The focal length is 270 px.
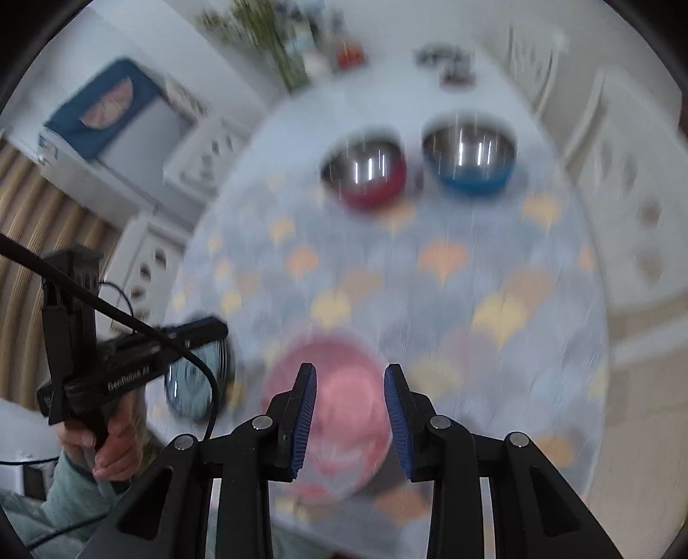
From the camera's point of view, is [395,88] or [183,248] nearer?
[395,88]

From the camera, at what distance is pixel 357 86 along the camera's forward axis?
1.911 feet

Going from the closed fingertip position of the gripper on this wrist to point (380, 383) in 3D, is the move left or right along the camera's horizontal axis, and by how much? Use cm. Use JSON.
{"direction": "right", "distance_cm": 3.3}

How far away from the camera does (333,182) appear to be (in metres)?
0.351

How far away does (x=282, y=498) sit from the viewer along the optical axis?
0.252 meters

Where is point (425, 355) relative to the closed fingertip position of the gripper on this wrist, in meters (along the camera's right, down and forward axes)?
(0.077, 0.014, 0.120)

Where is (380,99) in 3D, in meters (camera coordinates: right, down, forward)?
(0.082, -0.494, 0.497)

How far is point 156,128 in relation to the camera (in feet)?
2.640

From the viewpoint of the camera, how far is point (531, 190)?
0.818 ft

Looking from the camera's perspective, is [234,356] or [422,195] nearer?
[422,195]

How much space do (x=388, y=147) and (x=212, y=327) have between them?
0.307 m

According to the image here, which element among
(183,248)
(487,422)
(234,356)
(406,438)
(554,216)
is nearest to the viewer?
(406,438)

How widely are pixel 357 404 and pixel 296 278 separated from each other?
190 millimetres

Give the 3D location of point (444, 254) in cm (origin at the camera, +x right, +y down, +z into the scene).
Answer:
(10.9, -5.4, 27.7)

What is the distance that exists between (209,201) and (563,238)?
87.2 cm

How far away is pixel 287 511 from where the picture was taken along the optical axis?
0.245 metres

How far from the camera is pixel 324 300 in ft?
1.074

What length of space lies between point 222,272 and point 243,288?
0.290 feet

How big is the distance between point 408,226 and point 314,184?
0.209 metres

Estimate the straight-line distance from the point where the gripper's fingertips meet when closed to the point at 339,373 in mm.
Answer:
159

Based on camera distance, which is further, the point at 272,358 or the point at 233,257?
the point at 233,257

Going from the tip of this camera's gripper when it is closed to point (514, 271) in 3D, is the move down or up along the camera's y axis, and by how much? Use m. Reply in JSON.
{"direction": "up", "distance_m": 0.070}

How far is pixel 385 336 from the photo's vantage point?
0.905 feet

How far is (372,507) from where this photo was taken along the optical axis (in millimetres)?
209

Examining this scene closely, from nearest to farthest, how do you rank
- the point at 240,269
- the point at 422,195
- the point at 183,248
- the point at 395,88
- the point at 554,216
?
the point at 554,216, the point at 422,195, the point at 240,269, the point at 395,88, the point at 183,248

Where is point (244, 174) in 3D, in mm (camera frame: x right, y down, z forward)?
(-273, -345, 612)

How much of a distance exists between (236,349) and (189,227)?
1.051m
